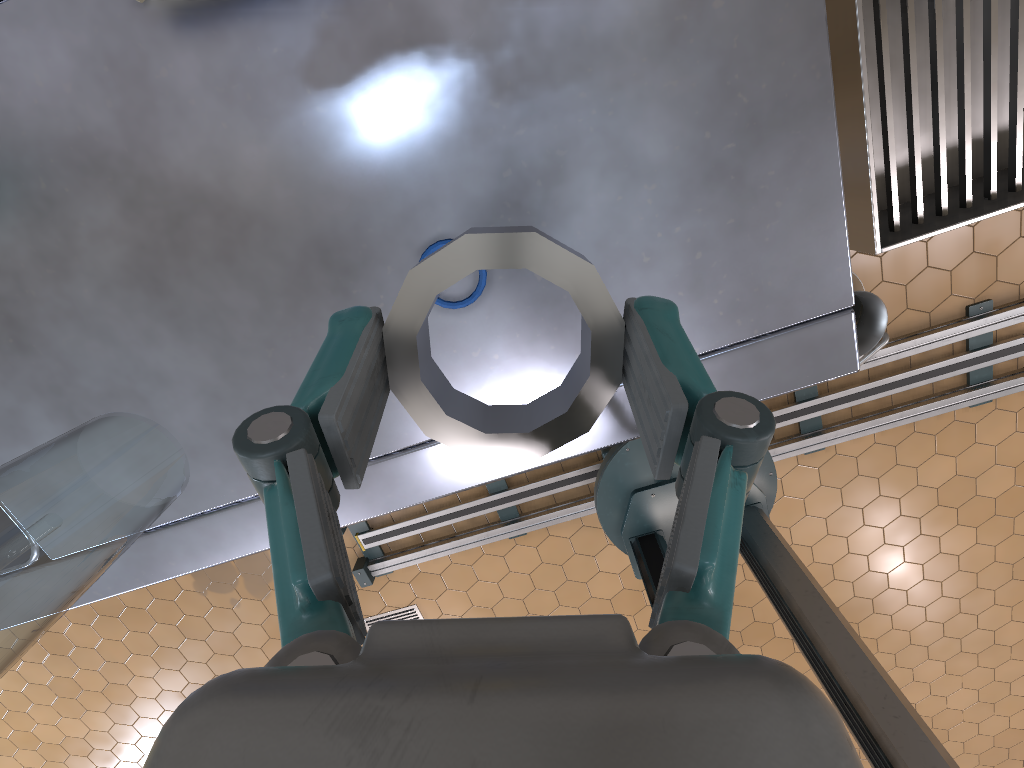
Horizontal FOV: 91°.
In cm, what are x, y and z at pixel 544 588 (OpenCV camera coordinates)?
(10.5, 66.2, 163.0)

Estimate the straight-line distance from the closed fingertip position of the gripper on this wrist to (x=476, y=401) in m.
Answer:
0.029

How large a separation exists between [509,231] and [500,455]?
0.205 feet

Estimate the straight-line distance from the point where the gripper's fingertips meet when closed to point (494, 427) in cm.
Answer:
2.3

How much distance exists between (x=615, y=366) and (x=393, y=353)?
2.36 inches

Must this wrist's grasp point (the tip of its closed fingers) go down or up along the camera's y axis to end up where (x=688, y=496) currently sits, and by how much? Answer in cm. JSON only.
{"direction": "down", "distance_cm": 2.6}

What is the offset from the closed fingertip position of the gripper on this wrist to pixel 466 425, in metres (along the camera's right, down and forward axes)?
(-0.011, 0.018, 0.007)

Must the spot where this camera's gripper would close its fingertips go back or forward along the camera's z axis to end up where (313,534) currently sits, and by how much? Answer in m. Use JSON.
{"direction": "back", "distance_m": 0.055}

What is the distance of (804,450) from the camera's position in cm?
139.7

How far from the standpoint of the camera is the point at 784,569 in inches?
40.02

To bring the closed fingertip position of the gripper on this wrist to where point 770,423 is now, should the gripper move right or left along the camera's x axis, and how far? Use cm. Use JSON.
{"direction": "right", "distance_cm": 5.1}

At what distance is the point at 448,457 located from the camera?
0.451 metres

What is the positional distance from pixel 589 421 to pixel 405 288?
0.062 metres

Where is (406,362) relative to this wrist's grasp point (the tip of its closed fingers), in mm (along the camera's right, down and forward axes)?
(-27, 1, 0)

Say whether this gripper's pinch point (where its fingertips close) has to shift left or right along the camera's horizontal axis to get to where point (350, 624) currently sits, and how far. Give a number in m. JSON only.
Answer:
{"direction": "left", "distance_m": 0.025}

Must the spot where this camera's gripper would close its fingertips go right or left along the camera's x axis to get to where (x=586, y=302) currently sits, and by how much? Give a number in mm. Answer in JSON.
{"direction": "right", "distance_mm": 21}

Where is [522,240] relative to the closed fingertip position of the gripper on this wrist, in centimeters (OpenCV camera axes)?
(0.5, -2.9, -1.2)

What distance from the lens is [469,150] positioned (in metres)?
0.358

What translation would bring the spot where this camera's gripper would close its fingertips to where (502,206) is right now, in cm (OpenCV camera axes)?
(-0.5, -12.4, 23.6)

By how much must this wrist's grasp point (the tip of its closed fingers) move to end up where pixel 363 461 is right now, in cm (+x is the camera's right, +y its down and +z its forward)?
(-3.3, 2.5, -1.7)
